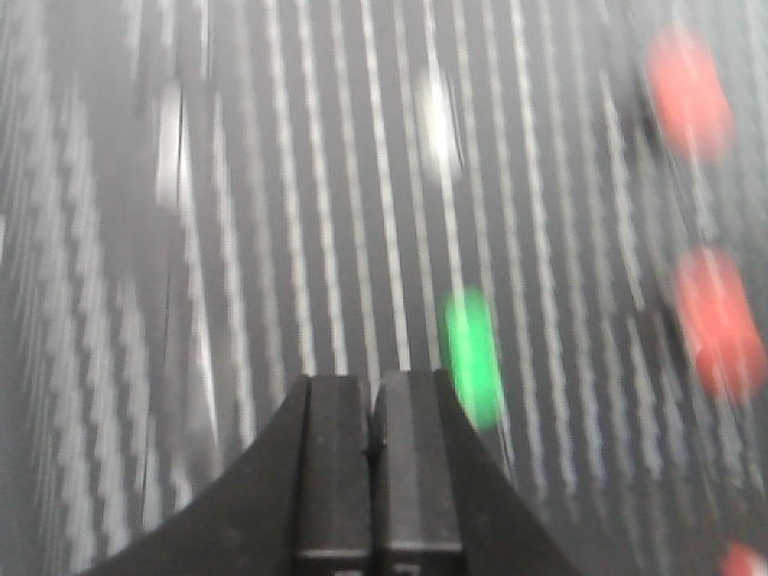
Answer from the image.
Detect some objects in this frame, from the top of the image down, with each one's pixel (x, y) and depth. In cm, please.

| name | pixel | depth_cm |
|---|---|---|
| red object | [694, 113] | 31.9 |
| red object | [726, 348] | 32.2 |
| green object | [474, 369] | 30.2 |

